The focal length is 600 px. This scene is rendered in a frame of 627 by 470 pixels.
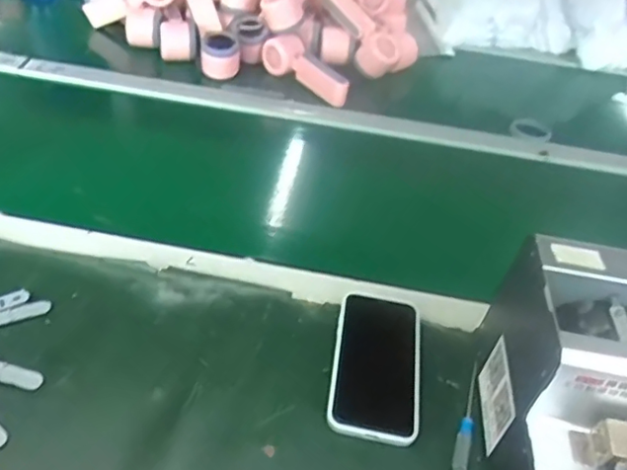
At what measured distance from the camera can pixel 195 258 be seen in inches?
23.89

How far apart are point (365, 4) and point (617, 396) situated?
30.68 inches

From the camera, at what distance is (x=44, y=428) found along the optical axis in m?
0.45

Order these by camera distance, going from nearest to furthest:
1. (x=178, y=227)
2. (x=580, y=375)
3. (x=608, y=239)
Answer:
(x=580, y=375)
(x=608, y=239)
(x=178, y=227)

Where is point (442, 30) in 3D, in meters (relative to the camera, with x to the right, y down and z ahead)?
(0.231, -0.369, 1.090)

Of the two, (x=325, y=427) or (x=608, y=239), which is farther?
(x=608, y=239)

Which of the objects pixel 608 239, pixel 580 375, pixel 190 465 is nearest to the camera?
pixel 580 375

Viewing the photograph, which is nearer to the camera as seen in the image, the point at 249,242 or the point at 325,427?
the point at 325,427

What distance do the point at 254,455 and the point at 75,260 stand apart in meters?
0.26

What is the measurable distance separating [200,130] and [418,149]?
335 mm

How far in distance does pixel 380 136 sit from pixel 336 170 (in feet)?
0.51

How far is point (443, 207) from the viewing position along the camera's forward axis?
1.03m

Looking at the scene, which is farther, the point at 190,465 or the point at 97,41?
the point at 97,41

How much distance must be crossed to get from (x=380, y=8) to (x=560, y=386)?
79.3 cm

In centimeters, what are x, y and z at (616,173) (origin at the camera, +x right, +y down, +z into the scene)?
(42.1, -8.6, 86.1)

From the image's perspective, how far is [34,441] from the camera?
441 mm

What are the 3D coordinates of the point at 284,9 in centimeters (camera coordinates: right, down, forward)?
(-4.4, -34.6, 91.1)

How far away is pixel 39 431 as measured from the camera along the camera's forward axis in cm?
44.7

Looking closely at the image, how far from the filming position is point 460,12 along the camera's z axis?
1.05m

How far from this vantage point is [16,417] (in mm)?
451

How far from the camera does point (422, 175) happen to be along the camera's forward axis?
3.162 ft

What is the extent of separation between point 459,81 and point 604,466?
2.847ft

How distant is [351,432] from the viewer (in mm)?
481
